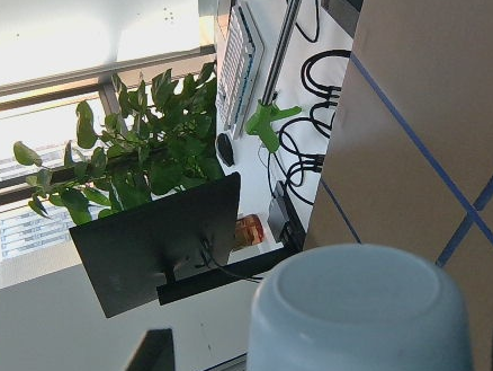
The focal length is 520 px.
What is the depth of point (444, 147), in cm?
50.3
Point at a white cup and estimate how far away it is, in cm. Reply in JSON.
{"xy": [358, 328], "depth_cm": 11.9}
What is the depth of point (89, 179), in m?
2.830
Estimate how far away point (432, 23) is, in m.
0.471
